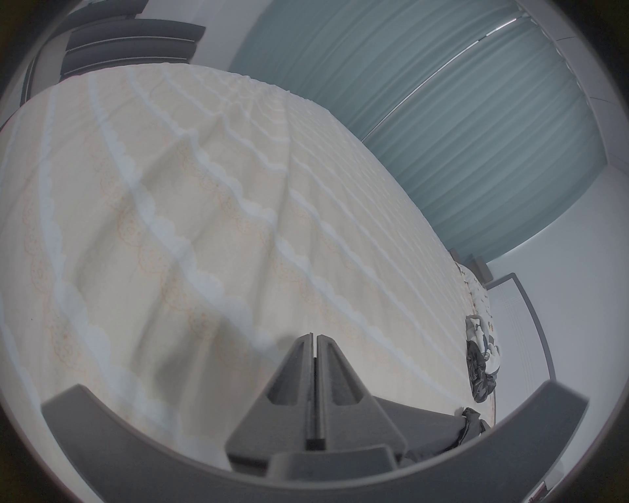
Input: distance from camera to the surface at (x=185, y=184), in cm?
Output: 11.9 centimetres.
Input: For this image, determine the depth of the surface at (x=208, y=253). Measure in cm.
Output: 11.0 centimetres.
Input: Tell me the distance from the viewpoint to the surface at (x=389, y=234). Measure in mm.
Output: 356 millimetres.
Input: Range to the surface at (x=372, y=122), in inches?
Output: 41.9 inches.
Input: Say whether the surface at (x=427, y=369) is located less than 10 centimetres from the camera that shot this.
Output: Nope.
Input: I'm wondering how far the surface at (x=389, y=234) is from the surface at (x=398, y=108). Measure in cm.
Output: 124.5 centimetres.
